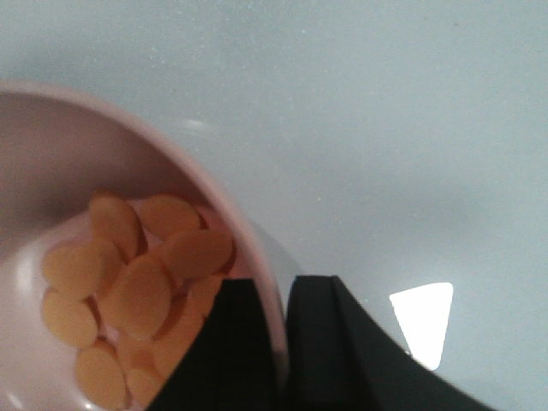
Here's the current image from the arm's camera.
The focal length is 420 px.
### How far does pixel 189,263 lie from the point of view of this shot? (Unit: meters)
0.144

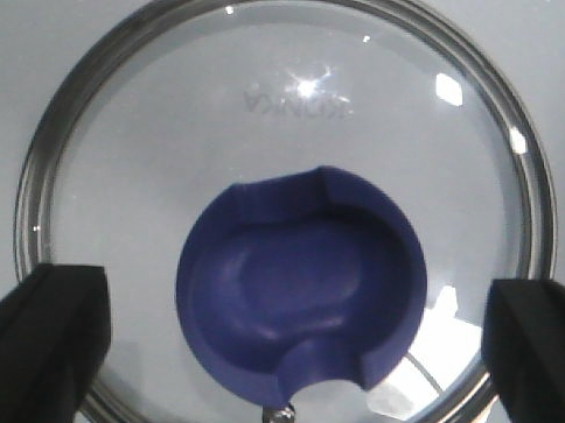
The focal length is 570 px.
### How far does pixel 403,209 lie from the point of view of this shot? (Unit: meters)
0.197

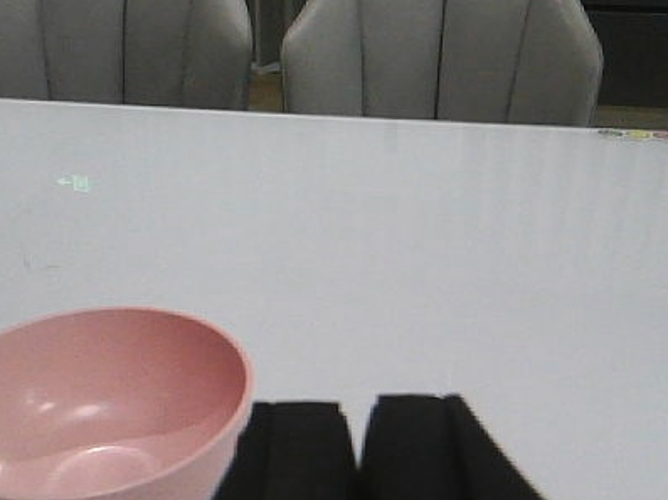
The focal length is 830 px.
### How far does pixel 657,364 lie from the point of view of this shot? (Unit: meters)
0.480

